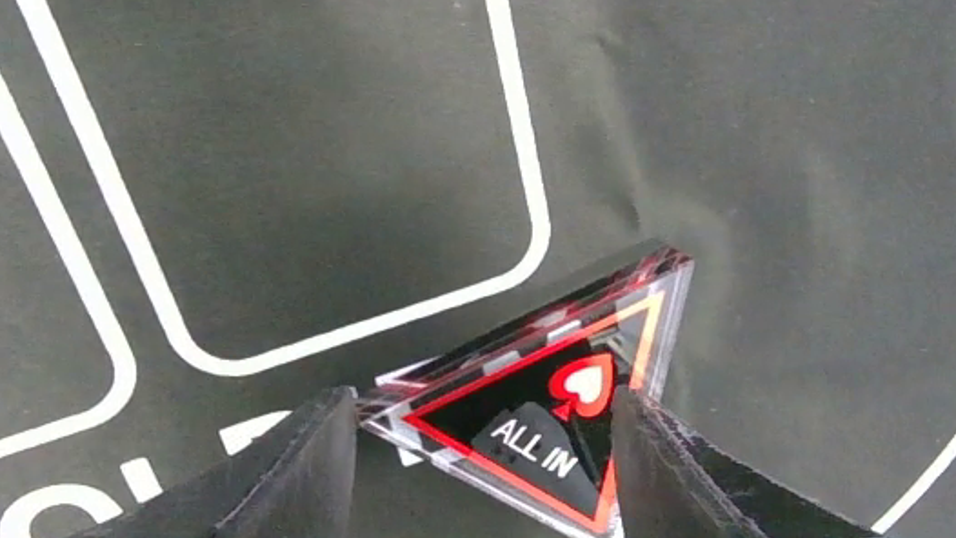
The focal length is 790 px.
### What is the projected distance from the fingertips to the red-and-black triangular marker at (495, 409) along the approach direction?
12 millimeters

